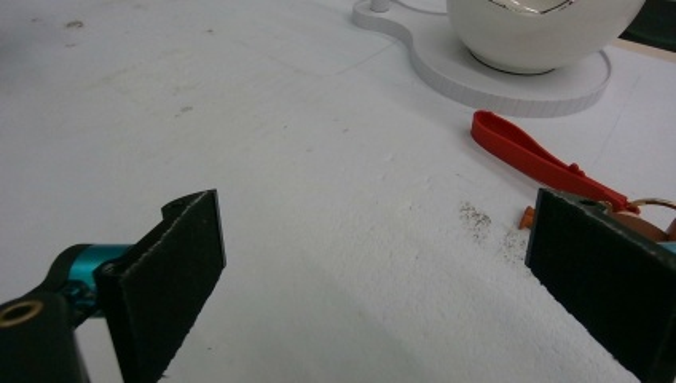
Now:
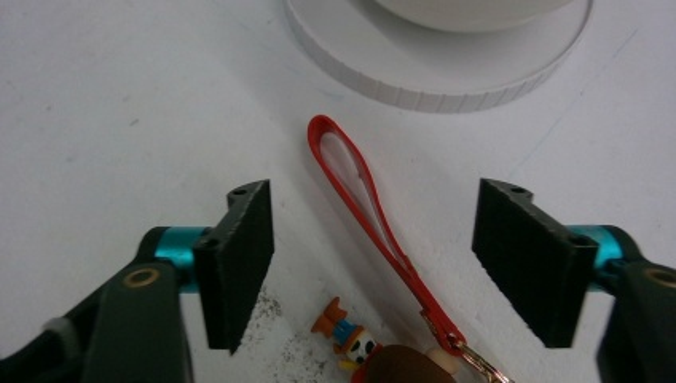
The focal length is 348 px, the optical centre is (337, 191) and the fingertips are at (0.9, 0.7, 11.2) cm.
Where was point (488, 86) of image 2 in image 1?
[561, 97]
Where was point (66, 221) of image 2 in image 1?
[317, 181]
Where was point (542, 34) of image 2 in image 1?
[586, 74]
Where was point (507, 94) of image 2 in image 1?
[576, 104]
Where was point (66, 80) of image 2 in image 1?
[292, 113]
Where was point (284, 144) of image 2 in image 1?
[450, 136]
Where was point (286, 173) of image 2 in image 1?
[458, 149]
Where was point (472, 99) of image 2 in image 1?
[550, 105]
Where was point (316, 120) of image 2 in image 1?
[479, 113]
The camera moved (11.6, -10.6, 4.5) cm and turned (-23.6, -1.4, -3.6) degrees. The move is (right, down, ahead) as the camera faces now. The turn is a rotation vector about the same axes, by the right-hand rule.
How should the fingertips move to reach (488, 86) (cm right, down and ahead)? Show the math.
In image 1: (561, 97)
Lens distortion: small
Without the rotation = (561, 97) rotated by (23.6, 1.4, 3.6) degrees = (639, -71)
Disparity in y = -71 - 86 = -157 px
Pixels from centre = -71 - 191 = -262 px
Depth = (focal length × move down - pixels from centre × move ahead) / disparity = (348 × (-10.6) - (-262) × 4.5) / (-157) = (-3688.8 - (-1179)) / (-157) = -2509.8 / (-157) = 16.0 cm
Right of the camera = (x - centre x) × depth / focal length = (488 - 337) × 16.0 / 348 = 6.9 cm
Down from the camera = (y - centre y) × depth / focal length = (86 - 191) × 16.0 / 348 = -4.8 cm
Offset = (right, down, depth) - fingertips = (6.9, -4.8, 16.0) - (0.9, 0.7, 11.2) = (6.0, -5.5, 4.8) cm
Would the fingertips close on that exact spot? no
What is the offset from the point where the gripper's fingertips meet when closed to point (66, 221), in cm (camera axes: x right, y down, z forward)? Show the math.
In image 1: (317, 181)
Lens distortion: small
Without the rotation = (317, 181) rotated by (23.6, 1.4, 3.6) degrees = (330, 26)
Disparity in x = 330 - 66 = 264 px
Pixels from centre = 330 - 337 = -7 px
Depth = (focal length × move right - pixels from centre × move ahead) / disparity = (348 × 11.6 - (-7) × 4.5) / 264 = (4036.8 - (-31.5)) / 264 = 4068.3 / 264 = 15.4 cm
Right of the camera ≈ -12.2 cm
Down from the camera ≈ 1.3 cm
Offset = (right, down, depth) - fingertips = (-12.2, 1.3, 15.4) - (0.9, 0.7, 11.2) = (-13.1, 0.6, 4.2) cm
Would the fingertips close on that exact spot? no
